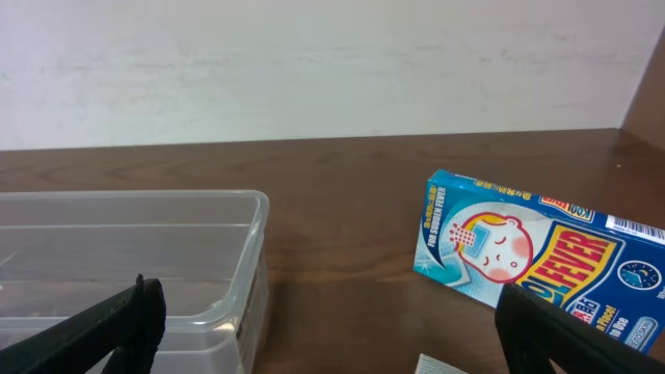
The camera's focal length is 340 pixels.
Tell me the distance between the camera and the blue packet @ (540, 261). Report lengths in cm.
The range from the camera to the blue packet @ (540, 261) is 25.1 cm.
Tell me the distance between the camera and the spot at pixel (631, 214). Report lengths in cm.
The range from the camera to the spot at pixel (631, 214) is 39.5 cm.
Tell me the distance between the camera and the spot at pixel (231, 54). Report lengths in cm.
The range from the camera to the spot at pixel (231, 54) is 54.3 cm.
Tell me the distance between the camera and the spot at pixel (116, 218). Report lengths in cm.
The range from the camera to the spot at pixel (116, 218) is 28.0 cm.
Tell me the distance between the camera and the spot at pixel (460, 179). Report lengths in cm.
The range from the camera to the spot at pixel (460, 179) is 27.4 cm.
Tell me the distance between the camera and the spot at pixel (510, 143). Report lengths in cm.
The range from the camera to the spot at pixel (510, 143) is 57.1 cm.
